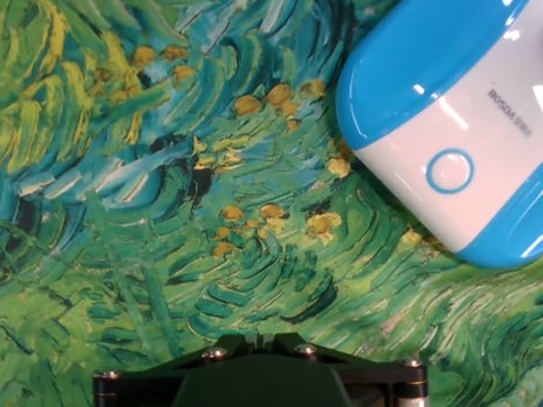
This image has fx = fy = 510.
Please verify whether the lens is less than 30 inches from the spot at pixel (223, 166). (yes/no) Yes.
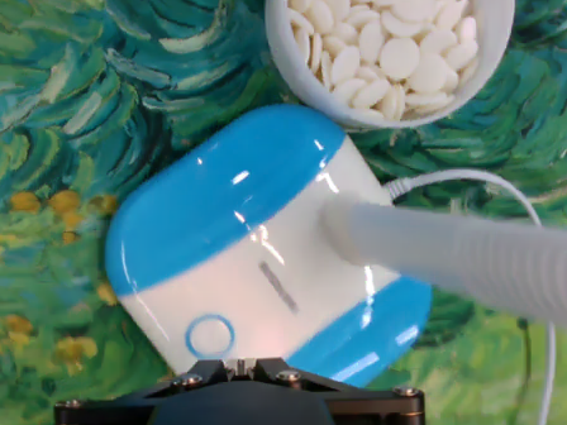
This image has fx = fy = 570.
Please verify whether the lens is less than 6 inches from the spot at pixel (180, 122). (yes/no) No.
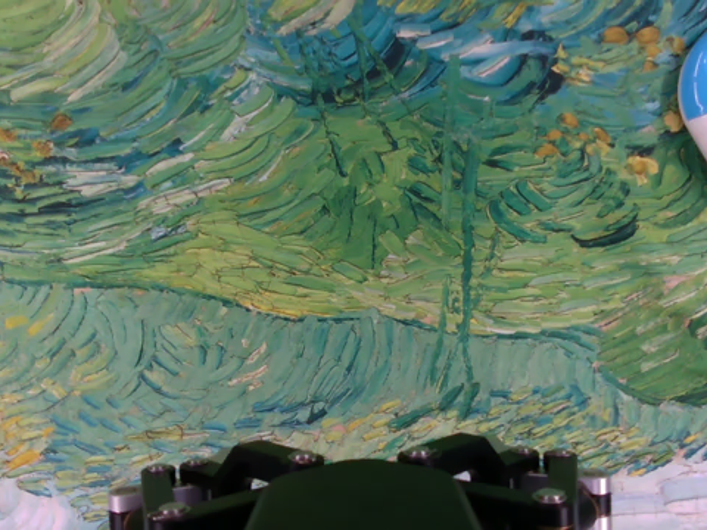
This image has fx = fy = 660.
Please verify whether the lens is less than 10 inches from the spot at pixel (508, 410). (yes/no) No.
